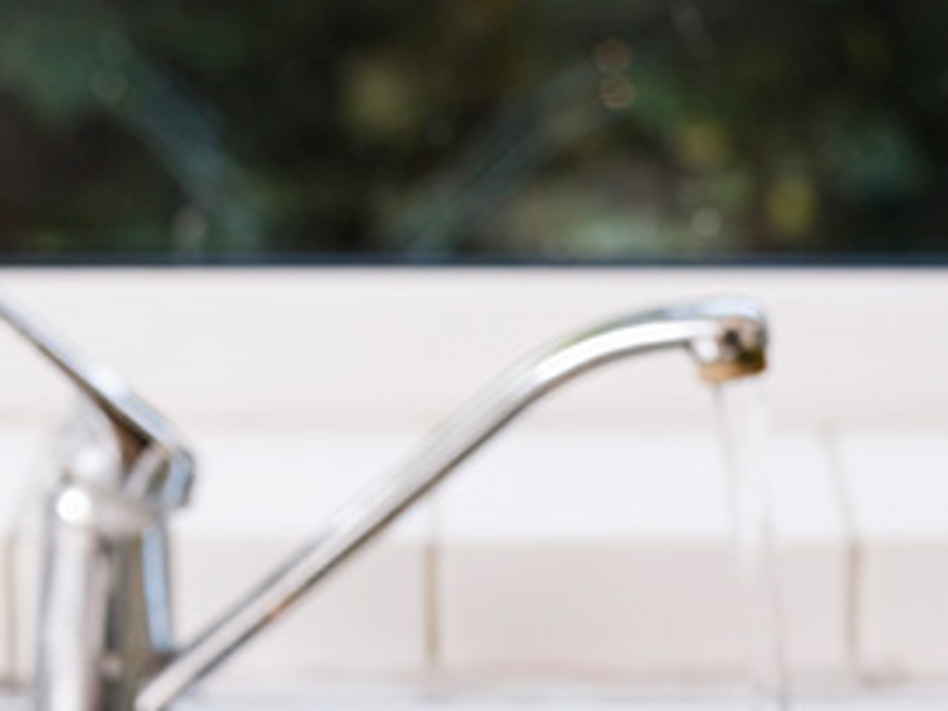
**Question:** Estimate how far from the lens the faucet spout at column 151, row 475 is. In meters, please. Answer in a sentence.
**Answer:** The faucet spout at column 151, row 475 is at a depth of 1.63 m.

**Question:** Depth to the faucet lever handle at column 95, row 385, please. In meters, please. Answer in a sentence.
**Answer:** In camera coordinates, the faucet lever handle at column 95, row 385 has a depth of 1.59 m.

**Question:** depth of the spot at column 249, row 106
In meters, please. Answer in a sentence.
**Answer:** Along the camera's viewing axis, the spot at column 249, row 106 is 1.91 m out.

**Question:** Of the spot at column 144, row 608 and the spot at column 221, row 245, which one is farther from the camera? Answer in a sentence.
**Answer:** Of the spot at column 221, row 245 and the spot at column 144, row 608, the one with the larger depth is the spot at column 221, row 245.

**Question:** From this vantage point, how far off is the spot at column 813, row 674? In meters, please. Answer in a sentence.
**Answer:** The camera sees the spot at column 813, row 674 at a depth of 1.73 m.

